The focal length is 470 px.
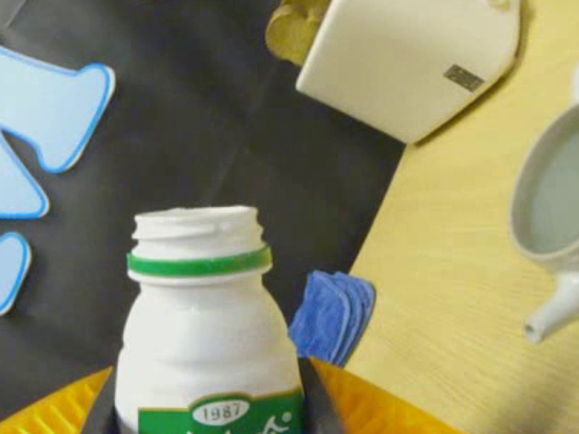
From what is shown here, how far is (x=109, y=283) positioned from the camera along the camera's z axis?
0.504 meters

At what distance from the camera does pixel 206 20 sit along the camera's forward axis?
530mm

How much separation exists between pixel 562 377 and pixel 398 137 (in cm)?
37.7

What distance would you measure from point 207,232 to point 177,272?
0.043ft

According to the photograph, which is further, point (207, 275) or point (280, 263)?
point (280, 263)

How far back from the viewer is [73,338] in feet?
1.627

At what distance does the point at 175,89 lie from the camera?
1.719 ft

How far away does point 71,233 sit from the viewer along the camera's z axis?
50.1 centimetres

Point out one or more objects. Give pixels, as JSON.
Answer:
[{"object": "small white plastic water bottle", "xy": [213, 410]}]

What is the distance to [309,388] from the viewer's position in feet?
0.413

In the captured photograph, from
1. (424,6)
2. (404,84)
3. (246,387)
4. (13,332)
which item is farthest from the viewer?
(13,332)

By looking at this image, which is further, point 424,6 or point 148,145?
point 148,145

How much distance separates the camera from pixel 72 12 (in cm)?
51.2

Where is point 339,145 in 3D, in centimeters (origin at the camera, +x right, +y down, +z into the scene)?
(6.2, -9.5, 54.6)

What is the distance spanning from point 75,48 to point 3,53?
0.110m

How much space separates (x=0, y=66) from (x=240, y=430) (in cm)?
61.2

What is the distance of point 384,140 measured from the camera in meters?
0.555

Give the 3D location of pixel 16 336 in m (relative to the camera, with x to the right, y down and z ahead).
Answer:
(-0.332, 0.182, 0.487)
